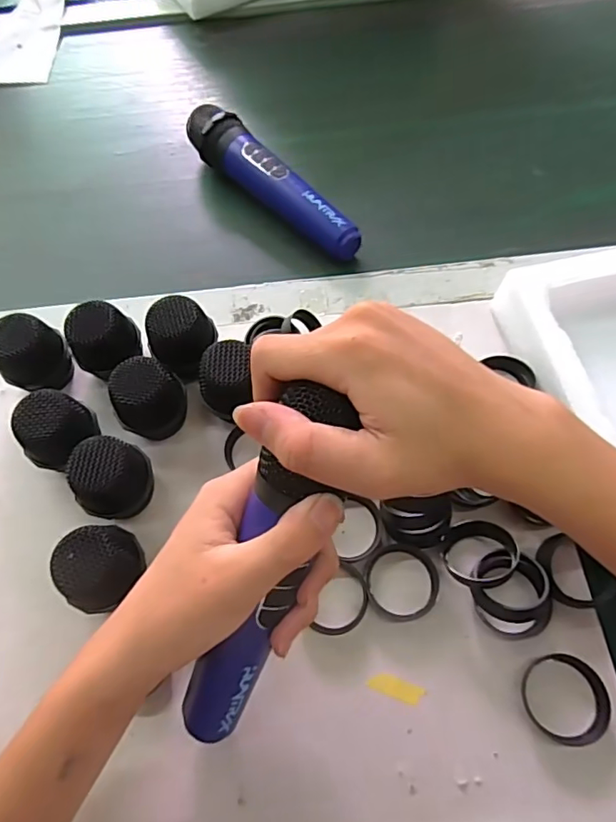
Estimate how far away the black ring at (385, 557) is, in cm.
32.7
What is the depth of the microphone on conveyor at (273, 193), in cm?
46.8
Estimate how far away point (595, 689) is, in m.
0.287
